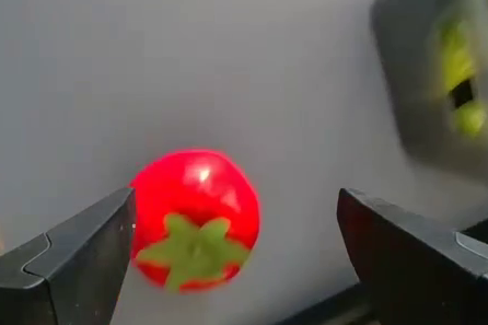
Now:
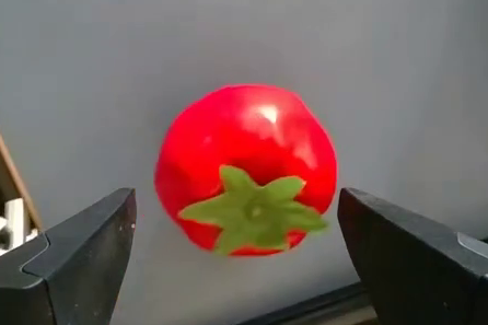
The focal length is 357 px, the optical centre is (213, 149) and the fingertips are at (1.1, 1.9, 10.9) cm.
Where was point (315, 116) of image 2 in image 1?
[241, 172]
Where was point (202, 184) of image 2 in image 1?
[153, 230]
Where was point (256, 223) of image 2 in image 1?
[198, 260]
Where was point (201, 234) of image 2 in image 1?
[156, 272]
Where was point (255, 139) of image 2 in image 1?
[193, 191]
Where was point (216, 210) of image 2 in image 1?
[164, 251]
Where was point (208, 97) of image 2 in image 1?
[159, 162]
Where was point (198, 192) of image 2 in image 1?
[150, 236]
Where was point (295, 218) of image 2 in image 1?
[229, 253]
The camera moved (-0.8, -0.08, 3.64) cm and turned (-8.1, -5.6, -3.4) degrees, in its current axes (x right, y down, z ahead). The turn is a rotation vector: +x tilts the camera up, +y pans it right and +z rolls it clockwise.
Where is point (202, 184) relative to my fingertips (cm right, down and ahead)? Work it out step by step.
In image 1: (153, 230)
Lens distortion: small
Corrected for the turn = (153, 230) rotated by (8.1, 5.6, 3.4) degrees = (186, 175)
Disparity in x = 186 - 202 = -16 px
Pixels from centre = 186 - 213 = -27 px
Depth = (focal length * move right - pixels from centre * move ahead) / disparity = (357 * (-0.8) - (-27) * 3.64) / (-16) = (-285.6 - (-98.28)) / (-16) = -187.32 / (-16) = 11.7 cm
Right of the camera = (x - centre x) * depth / focal length = (202 - 213) * 11.7 / 357 = -0.4 cm
Down from the camera = (y - centre y) * depth / focal length = (184 - 149) * 11.7 / 357 = 1.1 cm
From the fingertips = (right, down, depth) - fingertips = (-0.4, 1.1, 11.7) - (1.1, 1.9, 10.9) = (-1.5, -0.8, 0.8) cm
Would closing now pinch that exact spot? maybe
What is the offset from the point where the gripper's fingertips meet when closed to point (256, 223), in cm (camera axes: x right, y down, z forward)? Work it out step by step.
In image 1: (198, 260)
Lens distortion: small
Corrected for the turn = (198, 260) rotated by (8.1, 5.6, 3.4) degrees = (228, 207)
Disparity in x = 228 - 256 = -28 px
Pixels from centre = 228 - 213 = 15 px
Depth = (focal length * move right - pixels from centre * move ahead) / disparity = (357 * (-0.8) - 15 * 3.64) / (-28) = (-285.6 - 54.6) / (-28) = -340.2 / (-28) = 12.2 cm
Right of the camera = (x - centre x) * depth / focal length = (256 - 213) * 12.2 / 357 = 1.5 cm
Down from the camera = (y - centre y) * depth / focal length = (223 - 149) * 12.2 / 357 = 2.5 cm
From the fingertips = (right, down, depth) - fingertips = (1.5, 2.5, 12.2) - (1.1, 1.9, 10.9) = (0.4, 0.6, 1.3) cm
Would closing now pinch that exact spot? maybe
